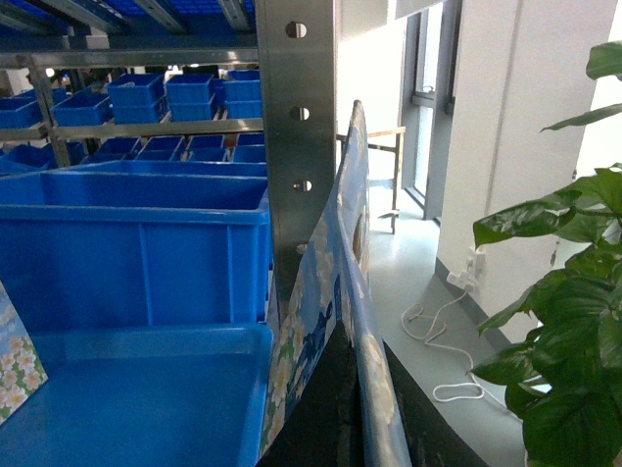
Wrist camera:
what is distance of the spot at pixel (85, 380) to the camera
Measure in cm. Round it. 41 cm
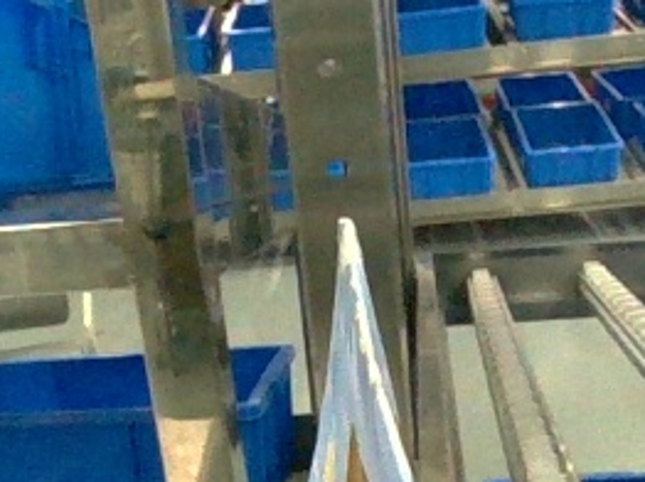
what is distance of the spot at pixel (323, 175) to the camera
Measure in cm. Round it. 49 cm
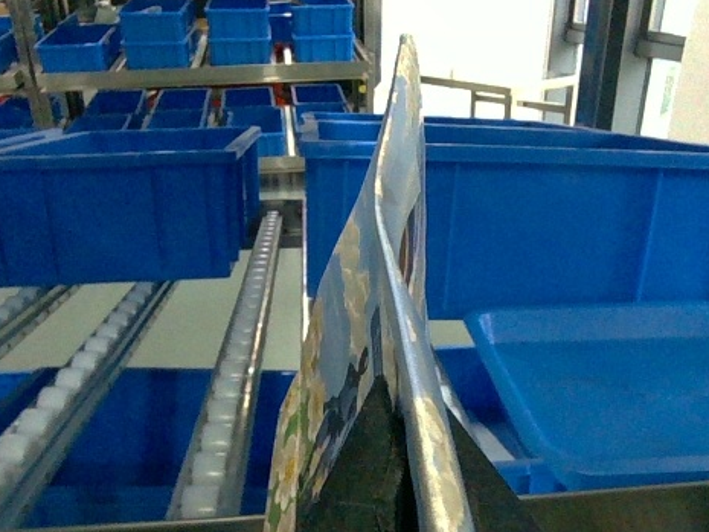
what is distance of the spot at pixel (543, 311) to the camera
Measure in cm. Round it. 54 cm
